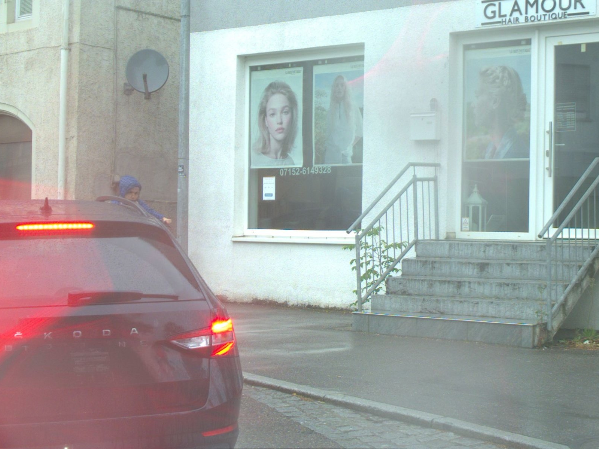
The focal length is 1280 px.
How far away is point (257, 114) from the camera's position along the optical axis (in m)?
17.0

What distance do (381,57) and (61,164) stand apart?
6.38 m

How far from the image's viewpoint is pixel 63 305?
17.7ft

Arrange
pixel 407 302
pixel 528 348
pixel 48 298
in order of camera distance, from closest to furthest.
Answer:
1. pixel 48 298
2. pixel 528 348
3. pixel 407 302

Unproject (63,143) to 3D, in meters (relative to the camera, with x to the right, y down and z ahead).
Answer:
(-3.60, -1.23, 19.53)

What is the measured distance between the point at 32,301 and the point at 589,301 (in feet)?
29.9

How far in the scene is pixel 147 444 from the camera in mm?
5516

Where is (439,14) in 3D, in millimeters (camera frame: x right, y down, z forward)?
(1618, -2413, 14821)

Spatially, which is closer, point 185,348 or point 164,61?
point 185,348

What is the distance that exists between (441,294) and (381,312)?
65 cm

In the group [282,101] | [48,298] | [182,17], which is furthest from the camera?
[182,17]

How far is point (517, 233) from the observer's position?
16195mm

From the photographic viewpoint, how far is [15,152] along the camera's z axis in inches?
846

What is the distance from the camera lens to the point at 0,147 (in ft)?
70.1

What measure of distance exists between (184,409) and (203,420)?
0.10 metres

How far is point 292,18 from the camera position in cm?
1635

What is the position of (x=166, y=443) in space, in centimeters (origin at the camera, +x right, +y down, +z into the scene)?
(-57, 93, 550)

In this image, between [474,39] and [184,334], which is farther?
[474,39]

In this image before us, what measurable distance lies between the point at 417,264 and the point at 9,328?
351 inches

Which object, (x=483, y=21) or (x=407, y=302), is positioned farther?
(x=483, y=21)

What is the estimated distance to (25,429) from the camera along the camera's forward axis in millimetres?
5382

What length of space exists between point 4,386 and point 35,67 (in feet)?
50.4

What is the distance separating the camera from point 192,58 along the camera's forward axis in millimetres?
21134
